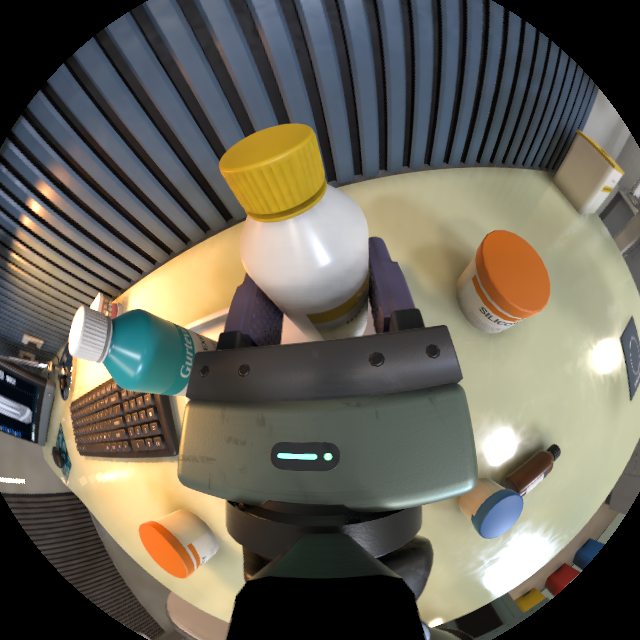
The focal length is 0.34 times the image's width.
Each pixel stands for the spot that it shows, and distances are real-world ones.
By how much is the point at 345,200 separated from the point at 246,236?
38 mm

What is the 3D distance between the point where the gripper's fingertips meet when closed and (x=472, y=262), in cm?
15.0

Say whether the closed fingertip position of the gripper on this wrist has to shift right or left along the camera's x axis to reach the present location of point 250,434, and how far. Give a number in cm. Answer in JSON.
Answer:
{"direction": "left", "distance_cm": 2.0}

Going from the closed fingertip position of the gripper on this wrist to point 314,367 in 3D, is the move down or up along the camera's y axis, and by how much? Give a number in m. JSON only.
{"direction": "down", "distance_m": 0.044}

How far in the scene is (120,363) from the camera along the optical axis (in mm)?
87

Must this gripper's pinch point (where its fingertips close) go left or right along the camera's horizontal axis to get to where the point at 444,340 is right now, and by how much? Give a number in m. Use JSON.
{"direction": "right", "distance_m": 0.039}

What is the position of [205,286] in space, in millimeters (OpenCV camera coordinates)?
(-156, -46, 268)

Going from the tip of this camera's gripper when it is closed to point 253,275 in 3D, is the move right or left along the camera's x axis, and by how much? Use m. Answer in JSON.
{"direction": "left", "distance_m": 0.024}

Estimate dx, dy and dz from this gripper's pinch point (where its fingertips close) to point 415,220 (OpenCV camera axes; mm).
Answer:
(122, -97, 113)

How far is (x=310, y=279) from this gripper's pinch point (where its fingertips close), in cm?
5.9

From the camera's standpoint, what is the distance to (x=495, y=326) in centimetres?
16.2

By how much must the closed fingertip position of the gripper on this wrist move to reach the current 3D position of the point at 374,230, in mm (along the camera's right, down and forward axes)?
(66, -79, 117)

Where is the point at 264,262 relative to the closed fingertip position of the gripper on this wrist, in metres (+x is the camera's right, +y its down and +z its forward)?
(-0.019, 0.010, -0.058)

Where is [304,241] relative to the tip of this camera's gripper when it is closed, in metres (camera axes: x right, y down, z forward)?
(-0.005, 0.006, -0.064)

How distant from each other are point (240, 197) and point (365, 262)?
0.054 m

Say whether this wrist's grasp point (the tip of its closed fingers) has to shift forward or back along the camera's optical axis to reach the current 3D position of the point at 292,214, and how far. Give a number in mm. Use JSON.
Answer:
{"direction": "back", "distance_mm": 70}

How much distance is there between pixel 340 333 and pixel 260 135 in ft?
0.352

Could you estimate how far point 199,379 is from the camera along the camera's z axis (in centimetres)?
7.0

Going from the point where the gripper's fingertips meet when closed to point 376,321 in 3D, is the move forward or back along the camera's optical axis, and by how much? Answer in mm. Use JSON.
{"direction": "back", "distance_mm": 27}

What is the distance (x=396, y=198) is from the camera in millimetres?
257
